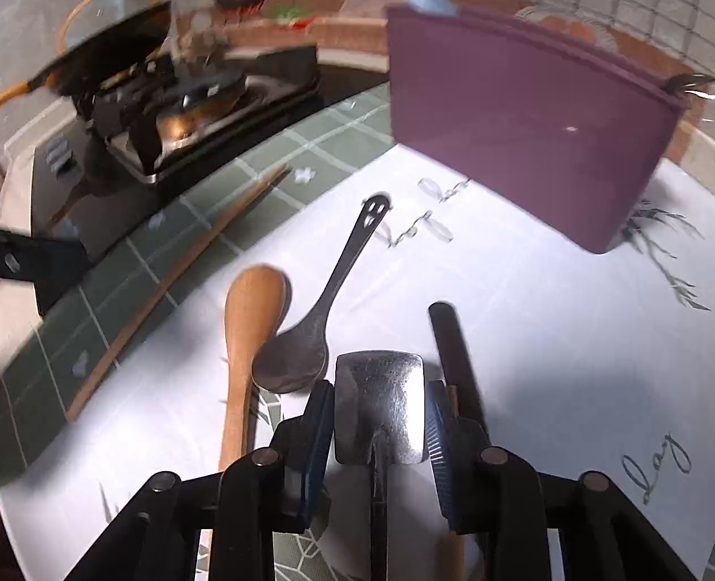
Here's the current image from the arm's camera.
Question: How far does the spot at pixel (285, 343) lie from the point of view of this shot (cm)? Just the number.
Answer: 15.0

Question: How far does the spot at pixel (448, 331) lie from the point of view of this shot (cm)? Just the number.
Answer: 14.8

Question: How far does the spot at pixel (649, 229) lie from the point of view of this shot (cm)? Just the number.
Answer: 18.0

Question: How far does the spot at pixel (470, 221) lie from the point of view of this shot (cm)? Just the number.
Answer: 19.1

